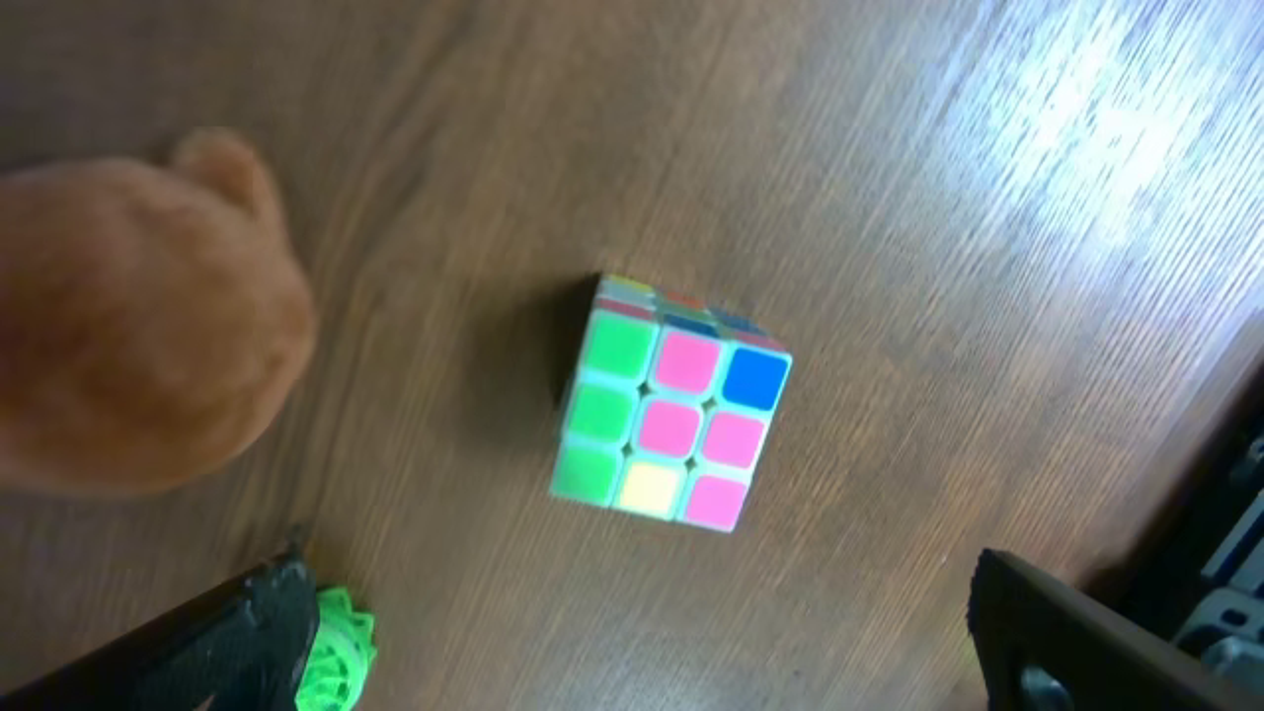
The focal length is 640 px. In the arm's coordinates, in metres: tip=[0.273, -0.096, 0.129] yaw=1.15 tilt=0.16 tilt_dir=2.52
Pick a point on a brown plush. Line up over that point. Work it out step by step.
Brown plush: pixel (160, 315)
Going straight down, the gripper lands at: (617, 398)
Offset right in the image ≈ -0.109 m
Offset up in the image ≈ 0.027 m
Image right, in the arm's axes = (cos(yaw), sin(yaw)) = (cos(1.15), sin(1.15)) = (0.408, 0.913)
Image up, in the arm's axes = (-sin(yaw), cos(yaw)) = (-0.913, 0.408)
Move = offset right × image right + offset up × image up = -0.109 × (0.408, 0.913) + 0.027 × (-0.913, 0.408) = (-0.069, -0.089) m
New position = tip + move = (0.273, -0.096) + (-0.069, -0.089) = (0.204, -0.185) m
Distance to move = √((-0.069)² + (-0.089)²) = 0.113 m
Lined up before the move (within 0.02 m)? 0.113 ≥ 0.02, so no
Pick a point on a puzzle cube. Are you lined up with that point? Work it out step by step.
Puzzle cube: pixel (682, 372)
Going straight down, the gripper lands at: (617, 398)
Offset right in the image ≈ 0.018 m
Offset up in the image ≈ 0.008 m
Image right, in the arm's axes = (cos(yaw), sin(yaw)) = (cos(1.15), sin(1.15)) = (0.408, 0.913)
Image up, in the arm's axes = (-sin(yaw), cos(yaw)) = (-0.913, 0.408)
Move = offset right × image right + offset up × image up = 0.018 × (0.408, 0.913) + 0.008 × (-0.913, 0.408) = (0.000, 0.020) m
New position = tip + move = (0.273, -0.096) + (0.000, 0.020) = (0.273, -0.076) m
Distance to move = √(0.000² + 0.020²) = 0.02000 m
Lined up (within 0.02 m)? 0.02000 ≥ 0.02, so no
